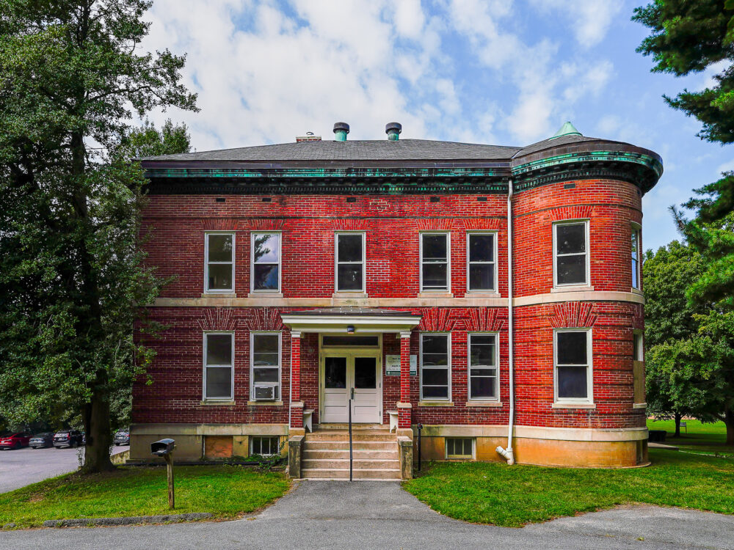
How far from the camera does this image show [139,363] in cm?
1602

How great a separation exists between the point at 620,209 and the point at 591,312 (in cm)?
278

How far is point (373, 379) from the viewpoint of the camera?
16.3 m

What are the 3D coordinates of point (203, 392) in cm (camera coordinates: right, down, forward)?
(-445, 321, 1591)

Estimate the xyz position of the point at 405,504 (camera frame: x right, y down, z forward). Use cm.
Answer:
(72, 426, 1086)

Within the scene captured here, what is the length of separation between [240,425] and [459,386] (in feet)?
19.7

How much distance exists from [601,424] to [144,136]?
2386 centimetres

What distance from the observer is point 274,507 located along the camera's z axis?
10.6 metres

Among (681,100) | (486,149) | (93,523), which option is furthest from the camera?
(486,149)

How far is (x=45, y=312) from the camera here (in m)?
12.5

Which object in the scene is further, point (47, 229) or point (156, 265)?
point (156, 265)

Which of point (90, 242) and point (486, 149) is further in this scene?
point (486, 149)

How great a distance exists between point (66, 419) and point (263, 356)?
499 centimetres

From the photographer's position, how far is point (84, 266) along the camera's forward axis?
1362 cm

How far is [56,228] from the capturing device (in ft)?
44.1

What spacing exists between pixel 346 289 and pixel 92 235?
658cm

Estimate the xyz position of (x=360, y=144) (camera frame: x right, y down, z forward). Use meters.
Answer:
(-0.21, -4.53, 20.20)

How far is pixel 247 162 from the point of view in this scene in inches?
629

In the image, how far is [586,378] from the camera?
1478 cm

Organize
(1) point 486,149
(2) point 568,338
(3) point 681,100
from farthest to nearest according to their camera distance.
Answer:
(1) point 486,149 > (2) point 568,338 > (3) point 681,100

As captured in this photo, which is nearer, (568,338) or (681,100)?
(681,100)

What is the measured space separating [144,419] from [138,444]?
0.65m

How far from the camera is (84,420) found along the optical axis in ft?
48.8
